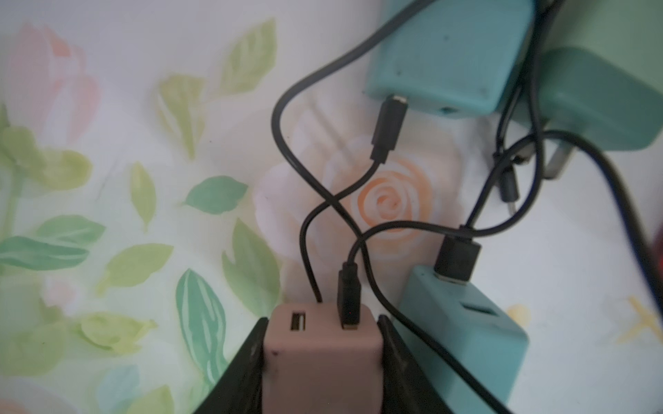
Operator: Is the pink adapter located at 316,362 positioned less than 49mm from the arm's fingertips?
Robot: yes
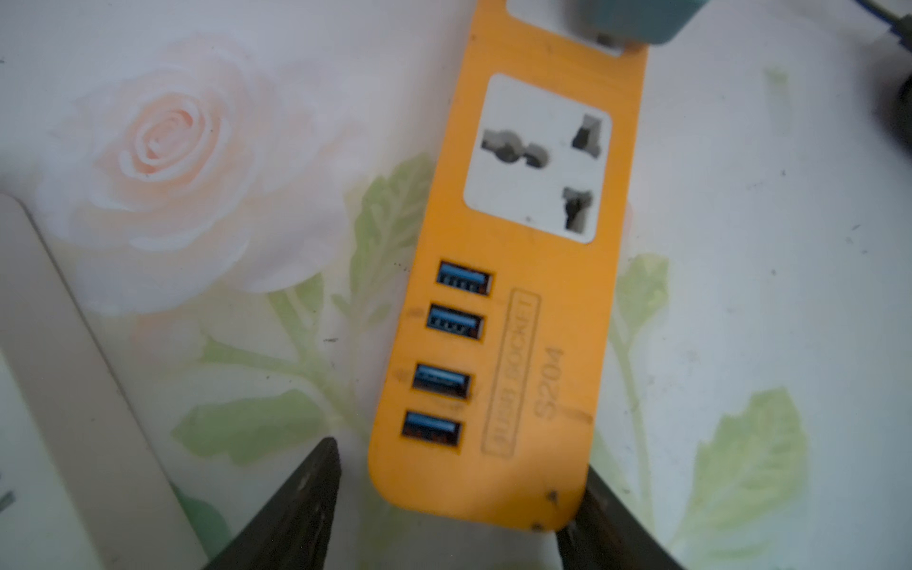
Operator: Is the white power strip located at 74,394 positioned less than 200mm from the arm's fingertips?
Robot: yes
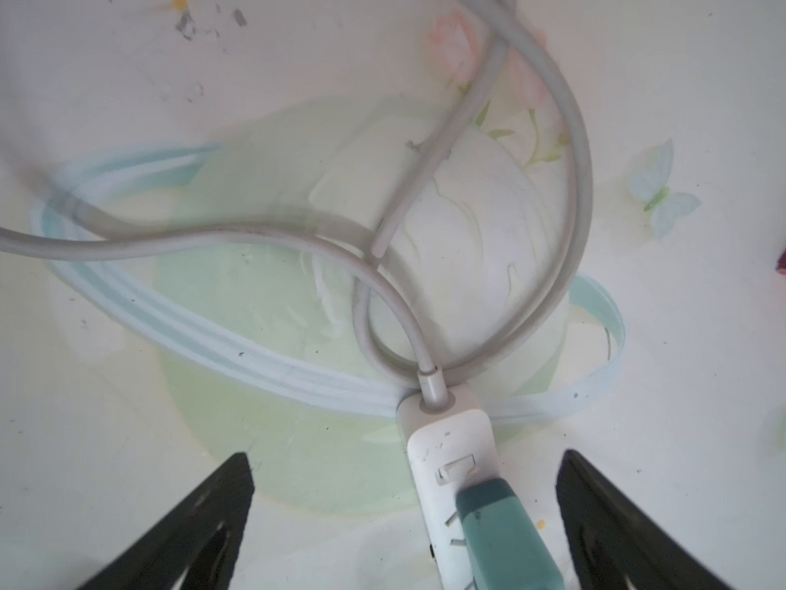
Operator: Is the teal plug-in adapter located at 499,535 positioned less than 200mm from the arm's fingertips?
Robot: yes
